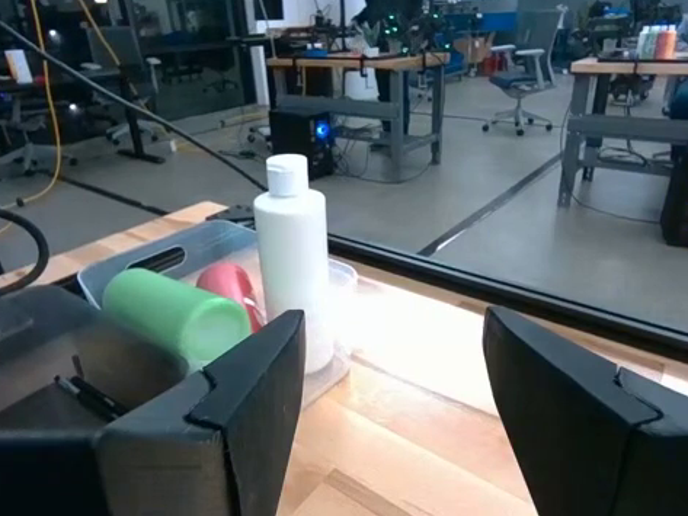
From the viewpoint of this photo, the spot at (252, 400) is 0.07 m away.
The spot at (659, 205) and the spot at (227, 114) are 4.15 m apart.
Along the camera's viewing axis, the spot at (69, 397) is 0.36 m out.
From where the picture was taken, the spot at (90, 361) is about 0.36 m away.
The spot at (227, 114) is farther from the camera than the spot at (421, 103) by 1.14 m.
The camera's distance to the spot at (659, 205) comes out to 2.79 m.
